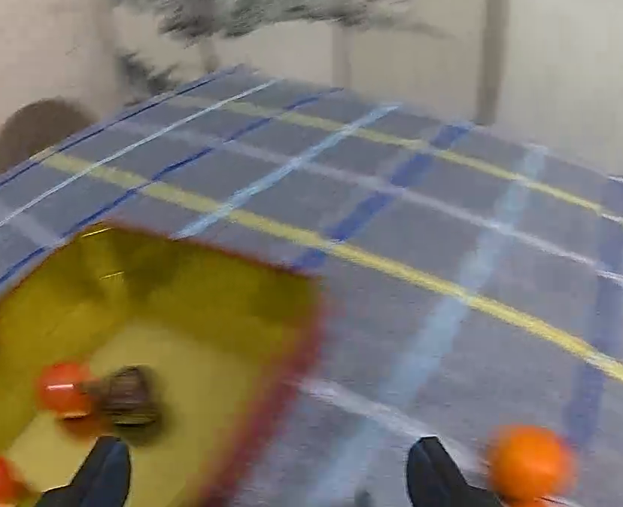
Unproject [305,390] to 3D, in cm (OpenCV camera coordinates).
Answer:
(-0.3, 7.2, 23.7)

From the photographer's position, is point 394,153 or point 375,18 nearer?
point 394,153

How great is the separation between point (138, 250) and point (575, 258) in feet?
1.086

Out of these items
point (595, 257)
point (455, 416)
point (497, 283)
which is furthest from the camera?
point (595, 257)

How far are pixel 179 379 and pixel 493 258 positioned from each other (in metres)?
0.238

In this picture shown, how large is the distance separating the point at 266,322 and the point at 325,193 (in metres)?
0.167

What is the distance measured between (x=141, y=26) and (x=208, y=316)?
159.3 cm

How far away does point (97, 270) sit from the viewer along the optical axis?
29.8 cm

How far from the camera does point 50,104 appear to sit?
144.3cm

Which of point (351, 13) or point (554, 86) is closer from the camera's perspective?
point (554, 86)

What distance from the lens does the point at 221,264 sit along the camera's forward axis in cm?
26.2

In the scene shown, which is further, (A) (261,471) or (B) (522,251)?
(B) (522,251)

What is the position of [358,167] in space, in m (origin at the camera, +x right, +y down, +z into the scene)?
(0.046, -0.084, 0.447)

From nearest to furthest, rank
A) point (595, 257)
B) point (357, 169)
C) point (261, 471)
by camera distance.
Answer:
point (261, 471)
point (595, 257)
point (357, 169)

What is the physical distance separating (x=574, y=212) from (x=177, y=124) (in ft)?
1.547

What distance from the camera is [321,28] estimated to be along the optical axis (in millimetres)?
1153

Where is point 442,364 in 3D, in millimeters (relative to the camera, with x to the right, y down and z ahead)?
(75, 61, 250)

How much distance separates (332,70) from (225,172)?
0.882m

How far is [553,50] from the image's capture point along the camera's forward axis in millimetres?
699

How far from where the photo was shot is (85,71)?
1.588 m

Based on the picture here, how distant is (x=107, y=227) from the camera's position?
0.285 m

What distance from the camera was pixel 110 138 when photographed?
550 millimetres

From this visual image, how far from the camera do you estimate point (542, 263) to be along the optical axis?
1.075ft
